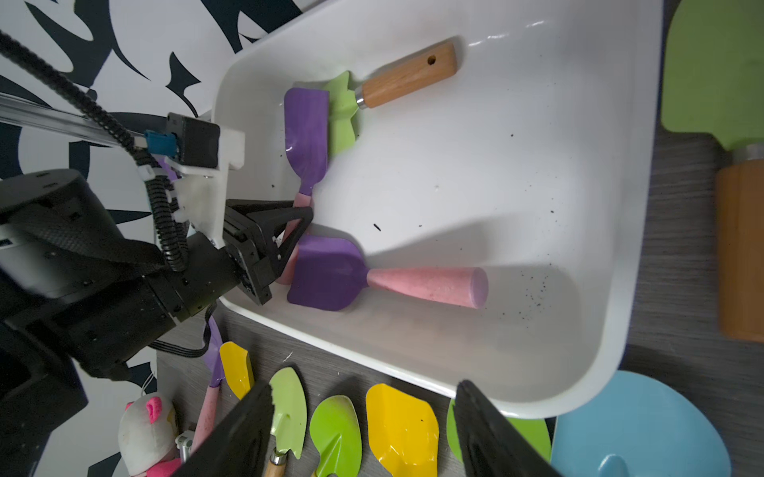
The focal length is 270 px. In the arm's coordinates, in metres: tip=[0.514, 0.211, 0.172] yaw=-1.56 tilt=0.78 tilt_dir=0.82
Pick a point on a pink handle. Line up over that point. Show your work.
Pink handle: at (430, 286)
Going straight down, the gripper lands at: (473, 318)
Error right in the image ≈ -0.027 m
Error up in the image ≈ 0.023 m
Image right, in the arm's axes = (cos(yaw), sin(yaw)) = (cos(-1.56), sin(-1.56)) = (0.011, -1.000)
Image up, in the arm's axes = (-sin(yaw), cos(yaw)) = (1.000, 0.011)
Move = error right × image right + error up × image up = -0.027 × (0.011, -1.000) + 0.023 × (1.000, 0.011) = (0.023, 0.027) m
Goal = tip + move = (0.514, 0.211) + (0.023, 0.027) = (0.537, 0.238) m
Length of the move = √(0.023² + 0.027²) = 0.035 m
Lined up before moving (within 0.02 m)? 0.035 ≥ 0.02, so no
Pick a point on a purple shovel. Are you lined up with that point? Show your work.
Purple shovel: at (307, 132)
Going straight down, the gripper lands at: (473, 318)
Error right in the image ≈ -0.161 m
Error up in the image ≈ 0.166 m
Image right, in the arm's axes = (cos(yaw), sin(yaw)) = (cos(-1.56), sin(-1.56)) = (0.011, -1.000)
Image up, in the arm's axes = (-sin(yaw), cos(yaw)) = (1.000, 0.011)
Move = error right × image right + error up × image up = -0.161 × (0.011, -1.000) + 0.166 × (1.000, 0.011) = (0.164, 0.163) m
Goal = tip + move = (0.514, 0.211) + (0.164, 0.163) = (0.678, 0.374) m
Length of the move = √(0.164² + 0.163²) = 0.231 m
Lined up (within 0.02 m)? 0.231 ≥ 0.02, so no
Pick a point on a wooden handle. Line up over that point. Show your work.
Wooden handle: at (406, 76)
Going straight down, the gripper lands at: (473, 318)
Error right in the image ≈ -0.044 m
Error up in the image ≈ 0.183 m
Image right, in the arm's axes = (cos(yaw), sin(yaw)) = (cos(-1.56), sin(-1.56)) = (0.011, -1.000)
Image up, in the arm's axes = (-sin(yaw), cos(yaw)) = (1.000, 0.011)
Move = error right × image right + error up × image up = -0.044 × (0.011, -1.000) + 0.183 × (1.000, 0.011) = (0.183, 0.046) m
Goal = tip + move = (0.514, 0.211) + (0.183, 0.046) = (0.697, 0.257) m
Length of the move = √(0.183² + 0.046²) = 0.189 m
Lined up before moving (within 0.02 m)? 0.189 ≥ 0.02, so no
